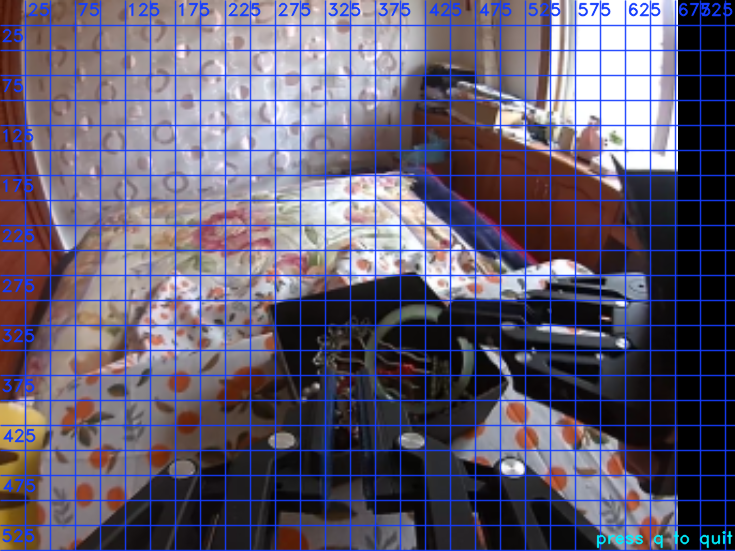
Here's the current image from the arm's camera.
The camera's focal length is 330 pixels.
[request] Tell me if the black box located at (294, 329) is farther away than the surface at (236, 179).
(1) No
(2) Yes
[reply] (1)
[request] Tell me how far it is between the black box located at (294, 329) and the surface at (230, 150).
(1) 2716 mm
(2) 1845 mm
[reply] (2)
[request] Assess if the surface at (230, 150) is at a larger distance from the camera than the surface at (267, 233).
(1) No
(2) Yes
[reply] (2)
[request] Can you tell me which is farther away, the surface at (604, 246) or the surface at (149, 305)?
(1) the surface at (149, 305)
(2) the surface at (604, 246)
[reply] (2)
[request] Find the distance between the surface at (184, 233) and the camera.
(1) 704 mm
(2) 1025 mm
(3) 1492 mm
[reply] (2)
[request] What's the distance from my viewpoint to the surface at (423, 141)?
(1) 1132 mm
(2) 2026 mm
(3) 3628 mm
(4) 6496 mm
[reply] (2)
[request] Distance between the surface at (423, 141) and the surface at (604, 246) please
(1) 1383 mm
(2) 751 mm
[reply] (1)
